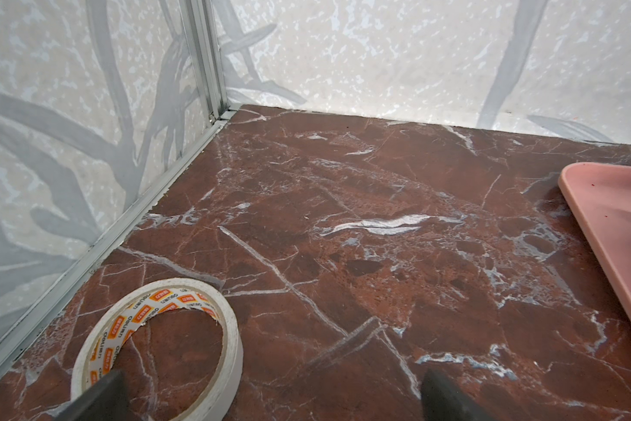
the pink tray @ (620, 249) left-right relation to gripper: right
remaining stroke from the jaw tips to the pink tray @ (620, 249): 12.7 cm
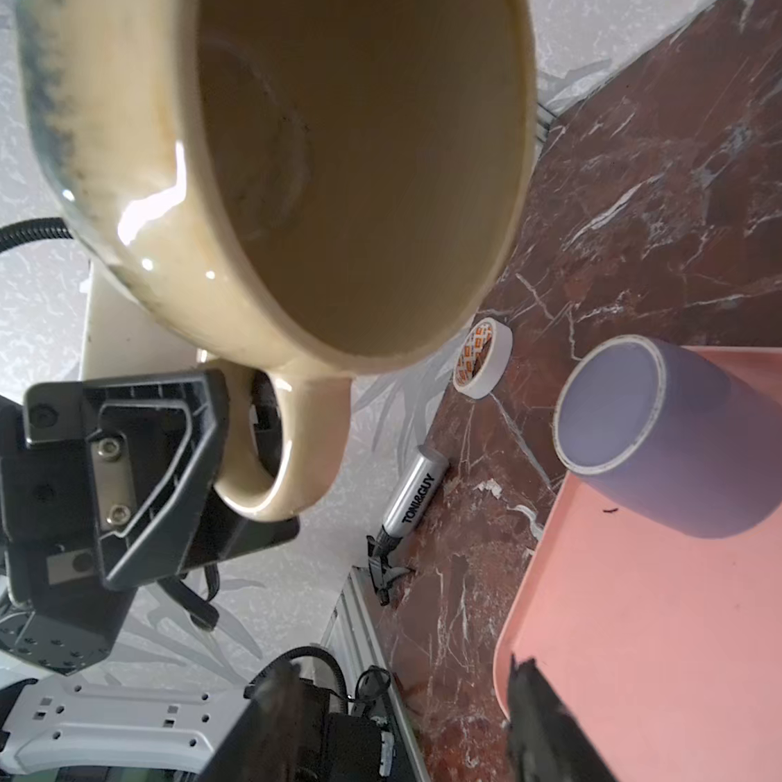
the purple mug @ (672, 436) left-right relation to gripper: right
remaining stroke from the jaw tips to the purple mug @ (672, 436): 12.0 cm
